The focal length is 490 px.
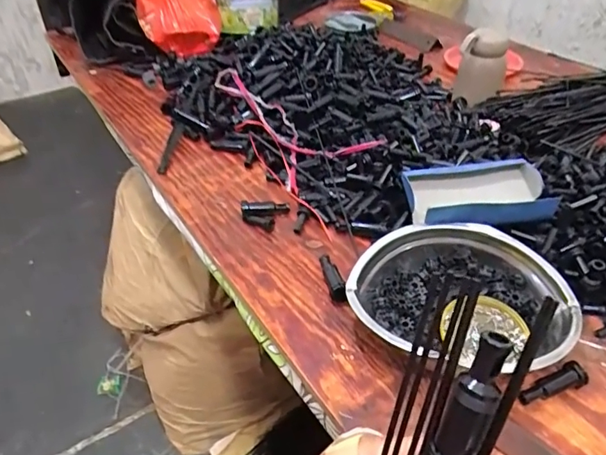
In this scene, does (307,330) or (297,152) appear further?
(297,152)

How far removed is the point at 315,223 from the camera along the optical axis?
2.177ft

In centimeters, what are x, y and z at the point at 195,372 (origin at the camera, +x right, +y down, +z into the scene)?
(-23.5, 31.5, 106.4)

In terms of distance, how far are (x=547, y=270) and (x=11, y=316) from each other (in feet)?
5.481

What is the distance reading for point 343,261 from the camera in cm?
62.9

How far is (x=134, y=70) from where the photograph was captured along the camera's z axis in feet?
3.529

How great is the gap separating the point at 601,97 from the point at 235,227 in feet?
2.444

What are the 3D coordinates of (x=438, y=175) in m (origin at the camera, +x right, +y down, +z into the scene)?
(0.177, -0.067, 0.637)

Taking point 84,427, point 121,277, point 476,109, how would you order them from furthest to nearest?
point 84,427 > point 121,277 > point 476,109

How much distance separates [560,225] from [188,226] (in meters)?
0.479

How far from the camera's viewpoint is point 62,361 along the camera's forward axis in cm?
149.2

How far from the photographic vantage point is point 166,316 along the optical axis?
101.2 cm

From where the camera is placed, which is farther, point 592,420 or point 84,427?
point 84,427

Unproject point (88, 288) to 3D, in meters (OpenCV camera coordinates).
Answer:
(-0.714, 0.203, 1.622)

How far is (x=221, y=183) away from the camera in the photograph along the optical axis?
0.746 metres

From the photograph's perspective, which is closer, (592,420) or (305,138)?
(592,420)

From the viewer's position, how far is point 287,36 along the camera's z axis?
1.012 metres

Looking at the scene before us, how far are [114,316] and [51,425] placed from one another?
17.48 inches

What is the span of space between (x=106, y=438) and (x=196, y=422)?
28.7 cm

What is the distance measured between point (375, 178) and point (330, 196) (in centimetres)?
7.0

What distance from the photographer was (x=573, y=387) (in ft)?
1.559

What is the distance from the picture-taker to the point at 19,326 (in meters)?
1.579

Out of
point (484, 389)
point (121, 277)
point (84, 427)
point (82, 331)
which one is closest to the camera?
point (484, 389)
